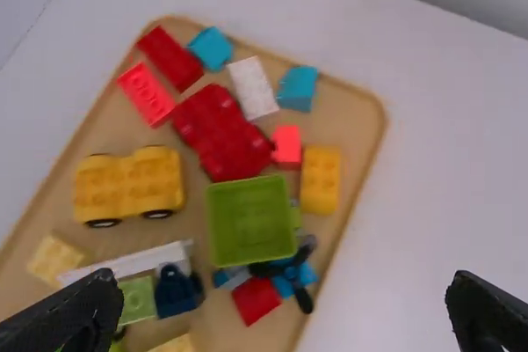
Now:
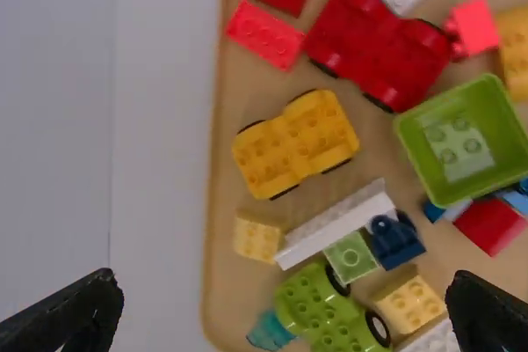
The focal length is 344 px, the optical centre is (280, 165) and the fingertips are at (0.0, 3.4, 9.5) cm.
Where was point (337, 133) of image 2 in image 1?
[167, 185]
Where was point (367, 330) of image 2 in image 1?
out of view
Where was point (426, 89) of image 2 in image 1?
[245, 176]
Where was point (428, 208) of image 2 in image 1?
[217, 273]
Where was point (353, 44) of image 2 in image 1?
[207, 126]
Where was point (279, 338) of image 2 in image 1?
out of view
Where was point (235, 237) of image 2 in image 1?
[34, 255]
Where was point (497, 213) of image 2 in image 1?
[265, 292]
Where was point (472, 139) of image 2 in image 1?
[264, 225]
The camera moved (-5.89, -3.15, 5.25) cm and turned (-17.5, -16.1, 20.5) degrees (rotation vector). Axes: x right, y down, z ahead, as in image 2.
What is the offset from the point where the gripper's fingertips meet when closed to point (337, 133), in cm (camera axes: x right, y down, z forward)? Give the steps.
In image 1: (167, 185)
Lens distortion: small
With the camera's turn undone = (167, 185) rotated by (17.5, 16.1, -20.5) degrees = (260, 102)
Parallax in x = 260 - 337 = -77 px
Pixels from centre = 260 - 280 = -20 px
Depth = (focal length · move right - pixels from centre · move ahead) / parallax = (344 · (-5.89) - (-20) · 5.25) / (-77) = (-2026.16 - (-105)) / (-77) = -1921.16 / (-77) = 25.0 cm
Right of the camera = (x - centre x) · depth / focal length = (337 - 280) · 25.0 / 344 = 4.1 cm
Down from the camera = (y - centre y) · depth / focal length = (133 - 165) · 25.0 / 344 = -2.3 cm
From the fingertips = (right, down, depth) - fingertips = (4.1, -2.3, 25.0) - (0.0, 3.4, 9.5) = (4.1, -5.7, 15.5) cm
Between the fingers? no
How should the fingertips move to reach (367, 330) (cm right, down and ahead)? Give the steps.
In image 1: out of view, so can't triangulate
Depth ≈ 25.9 cm
Right of the camera = (x - centre x) · depth / focal length = (367 - 280) · 25.9 / 344 = 6.6 cm
Down from the camera = (y - centre y) · depth / focal length = (330 - 165) · 25.9 / 344 = 12.4 cm
From the fingertips = (right, down, depth) - fingertips = (6.6, 12.4, 25.9) - (0.0, 3.4, 9.5) = (6.6, 9.0, 16.4) cm
Between the fingers? no
